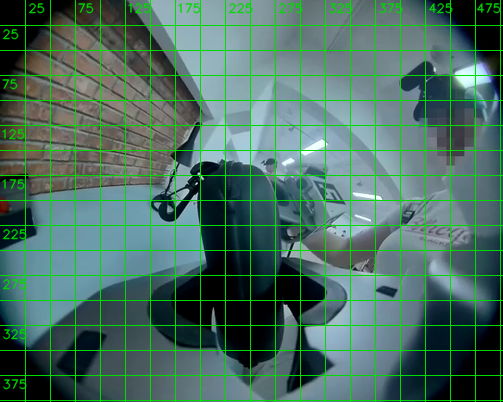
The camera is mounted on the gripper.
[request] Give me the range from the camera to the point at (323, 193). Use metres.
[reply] 0.159 m.
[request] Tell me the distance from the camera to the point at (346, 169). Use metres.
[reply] 2.582 m.
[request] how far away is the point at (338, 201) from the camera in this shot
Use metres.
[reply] 0.160 m.
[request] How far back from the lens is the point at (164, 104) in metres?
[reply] 0.465 m.
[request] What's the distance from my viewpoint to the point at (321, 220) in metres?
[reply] 0.148 m.
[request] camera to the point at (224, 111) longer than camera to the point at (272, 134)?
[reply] No.
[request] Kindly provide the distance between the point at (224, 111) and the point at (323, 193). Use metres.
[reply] 1.031 m.
